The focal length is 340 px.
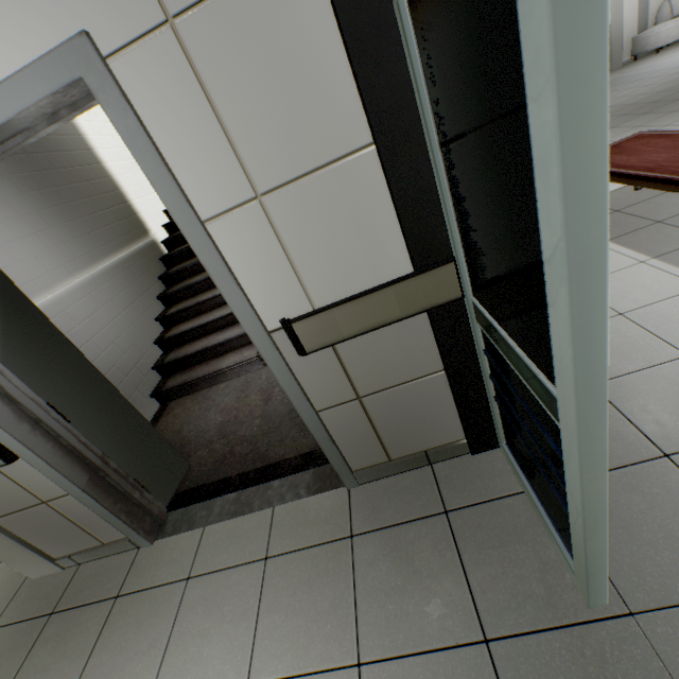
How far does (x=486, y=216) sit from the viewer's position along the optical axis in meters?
0.90

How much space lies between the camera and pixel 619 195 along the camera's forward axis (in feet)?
11.9

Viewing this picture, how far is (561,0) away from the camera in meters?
0.39

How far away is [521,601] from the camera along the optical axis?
4.27 ft

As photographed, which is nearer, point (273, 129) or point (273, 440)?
point (273, 129)

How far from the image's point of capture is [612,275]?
2.63 m

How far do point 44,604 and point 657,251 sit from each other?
5016 mm

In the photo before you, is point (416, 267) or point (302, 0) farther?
point (416, 267)

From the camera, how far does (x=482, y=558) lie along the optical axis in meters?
1.46

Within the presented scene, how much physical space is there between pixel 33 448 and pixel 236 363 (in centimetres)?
189

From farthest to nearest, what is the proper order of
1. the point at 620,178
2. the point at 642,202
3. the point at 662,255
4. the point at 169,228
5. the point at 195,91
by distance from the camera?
the point at 169,228
the point at 642,202
the point at 620,178
the point at 662,255
the point at 195,91

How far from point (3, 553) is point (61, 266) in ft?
7.83

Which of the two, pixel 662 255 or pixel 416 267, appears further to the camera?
pixel 662 255

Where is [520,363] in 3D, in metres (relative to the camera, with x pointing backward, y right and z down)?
(-1.03, 0.55, 0.07)

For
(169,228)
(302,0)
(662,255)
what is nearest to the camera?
(302,0)

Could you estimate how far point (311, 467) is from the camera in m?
2.25

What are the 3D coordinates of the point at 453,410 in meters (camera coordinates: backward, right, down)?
(-1.74, 0.58, 0.36)

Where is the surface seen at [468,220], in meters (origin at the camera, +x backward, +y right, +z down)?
(-1.06, 0.40, -0.37)

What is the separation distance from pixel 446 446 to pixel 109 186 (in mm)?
5001

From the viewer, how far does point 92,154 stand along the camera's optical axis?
4246 millimetres

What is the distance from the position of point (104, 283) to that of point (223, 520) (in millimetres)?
2955

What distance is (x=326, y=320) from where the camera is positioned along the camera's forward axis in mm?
1394

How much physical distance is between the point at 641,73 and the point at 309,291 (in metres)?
11.8
